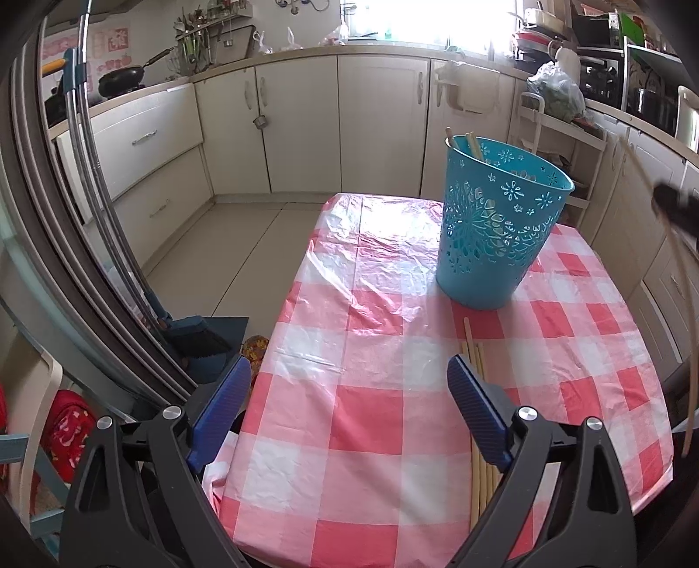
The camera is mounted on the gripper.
Operator: Camera-to-spot at pixel [313, 282] range?
1) 299 millimeters
2) 451 millimeters
Robot: 1
Operator: How far do you reckon the spot at pixel [182, 130] is from the spot at pixel [313, 282]?
1) 618 millimeters
2) 1203 millimeters
Robot: 2
Operator: distance from the spot at pixel [276, 188] to the spot at pixel [491, 303]?
1) 446 millimeters
2) 630 millimeters
3) 890 millimeters
4) 1257 millimeters
Robot: 4
